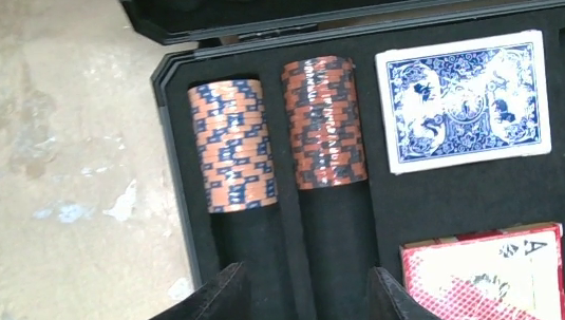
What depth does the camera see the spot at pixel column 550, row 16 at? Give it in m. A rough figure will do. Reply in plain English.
From where the picture was taken, the spot at pixel column 550, row 16 is about 0.24 m away.
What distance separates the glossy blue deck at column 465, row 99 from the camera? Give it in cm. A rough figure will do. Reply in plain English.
The glossy blue deck at column 465, row 99 has a depth from the camera of 24 cm.
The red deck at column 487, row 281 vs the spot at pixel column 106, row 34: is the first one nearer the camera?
yes
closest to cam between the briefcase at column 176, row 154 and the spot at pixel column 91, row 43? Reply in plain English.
Between the briefcase at column 176, row 154 and the spot at pixel column 91, row 43, the lens is nearest to the briefcase at column 176, row 154.
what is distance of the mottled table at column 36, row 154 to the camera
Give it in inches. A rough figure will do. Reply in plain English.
The depth of the mottled table at column 36, row 154 is 13 in.
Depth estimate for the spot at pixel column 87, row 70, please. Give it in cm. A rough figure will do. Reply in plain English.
In this image, the depth of the spot at pixel column 87, row 70 is roughly 32 cm.
